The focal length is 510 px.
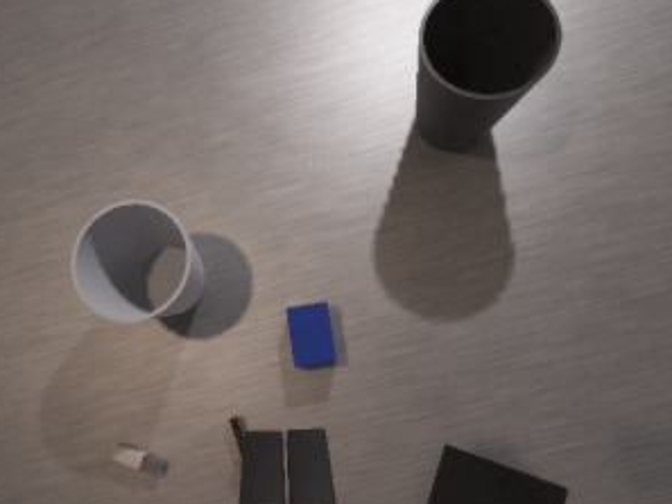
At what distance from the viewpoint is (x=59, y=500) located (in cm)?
37.6

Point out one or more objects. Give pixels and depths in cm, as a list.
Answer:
- block (311, 335): 38.0 cm
- cup (136, 263): 40.6 cm
- plug (136, 459): 37.1 cm

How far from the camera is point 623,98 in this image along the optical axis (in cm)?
44.6

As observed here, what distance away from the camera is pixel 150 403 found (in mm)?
393

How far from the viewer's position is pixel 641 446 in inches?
15.26

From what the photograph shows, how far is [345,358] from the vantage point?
0.401 m

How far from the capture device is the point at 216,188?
43.3 cm

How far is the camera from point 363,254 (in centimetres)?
42.0
